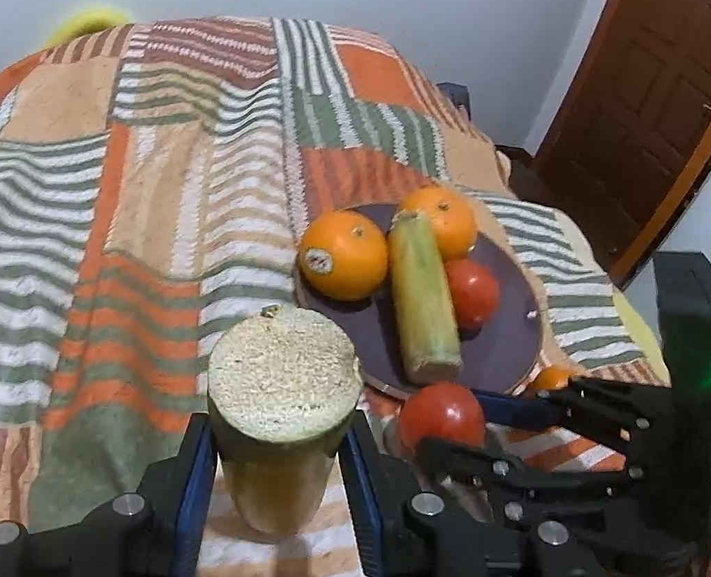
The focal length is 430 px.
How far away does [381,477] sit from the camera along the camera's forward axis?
0.278 ft

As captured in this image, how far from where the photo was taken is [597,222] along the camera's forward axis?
1890 millimetres

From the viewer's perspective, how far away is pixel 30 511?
0.129 m

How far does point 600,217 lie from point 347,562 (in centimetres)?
215.7

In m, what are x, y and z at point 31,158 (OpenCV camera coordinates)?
(-0.285, -0.126, 0.289)

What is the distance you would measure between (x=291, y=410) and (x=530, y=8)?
6.742ft

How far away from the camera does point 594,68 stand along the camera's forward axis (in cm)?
167.6

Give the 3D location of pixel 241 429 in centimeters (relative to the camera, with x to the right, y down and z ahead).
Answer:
(-2.4, 3.1, 8.7)

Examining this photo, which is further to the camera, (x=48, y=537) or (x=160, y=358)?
(x=160, y=358)

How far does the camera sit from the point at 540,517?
0.416 feet

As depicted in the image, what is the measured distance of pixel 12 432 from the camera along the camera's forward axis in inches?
6.25

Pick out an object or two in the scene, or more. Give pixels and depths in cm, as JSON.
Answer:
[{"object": "corn cob", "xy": [285, 415], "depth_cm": 9.1}]

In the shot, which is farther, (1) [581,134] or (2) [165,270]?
(1) [581,134]

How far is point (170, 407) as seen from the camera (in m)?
0.206

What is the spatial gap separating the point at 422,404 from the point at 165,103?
364mm

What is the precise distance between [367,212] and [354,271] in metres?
0.101

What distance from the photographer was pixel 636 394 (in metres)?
0.186
